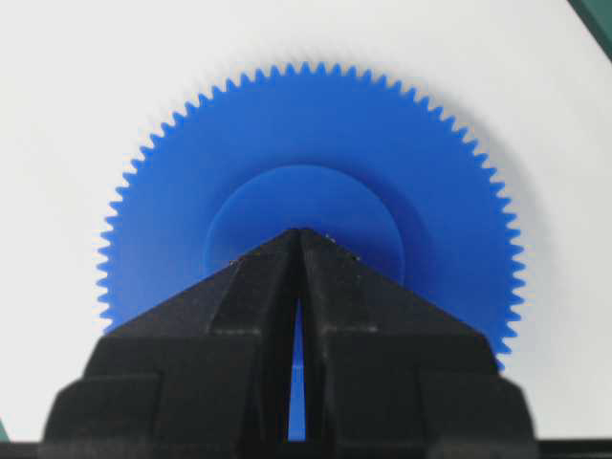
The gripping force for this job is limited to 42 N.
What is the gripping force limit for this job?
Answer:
The gripping force limit is 42 N.
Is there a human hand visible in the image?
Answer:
No, there is not.
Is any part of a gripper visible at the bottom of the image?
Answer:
Yes, it is visible.
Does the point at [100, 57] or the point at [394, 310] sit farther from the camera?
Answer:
The point at [100, 57]
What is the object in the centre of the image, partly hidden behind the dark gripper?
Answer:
It is a round blue gear with small teeth around its rim.
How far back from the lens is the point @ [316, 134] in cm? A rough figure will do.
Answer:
17 centimeters
